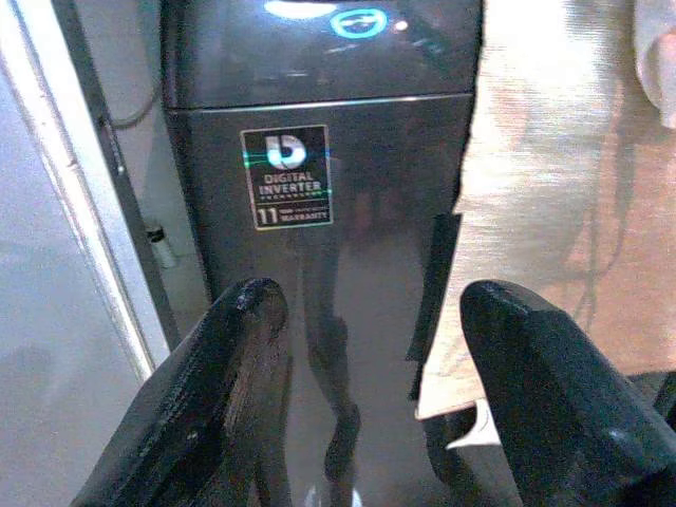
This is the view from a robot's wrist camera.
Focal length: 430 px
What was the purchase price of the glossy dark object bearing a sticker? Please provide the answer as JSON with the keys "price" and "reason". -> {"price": null, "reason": "The purchase price cannot be determined from the photo."}
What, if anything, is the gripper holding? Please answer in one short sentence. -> The gripper does not appear to be holding anything.
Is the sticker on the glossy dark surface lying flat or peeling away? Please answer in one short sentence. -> The sticker appears to be lying flat.
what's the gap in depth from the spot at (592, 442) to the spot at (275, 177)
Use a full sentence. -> Along the optical axis, the spot at (275, 177) lies beyond the spot at (592, 442) by 20.7 centimetres.
